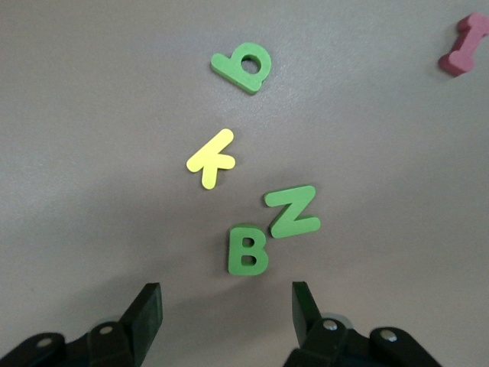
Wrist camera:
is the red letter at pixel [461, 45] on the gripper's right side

Yes.

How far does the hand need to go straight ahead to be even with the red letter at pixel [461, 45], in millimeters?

Only counting the approach direction, the red letter at pixel [461, 45] is forward of the fingertip plane by 25 millimeters.

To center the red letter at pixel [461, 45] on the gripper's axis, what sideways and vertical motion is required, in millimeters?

The alignment correction needed for the red letter at pixel [461, 45] in the gripper frame is 139 millimeters to the right and 140 millimeters up.

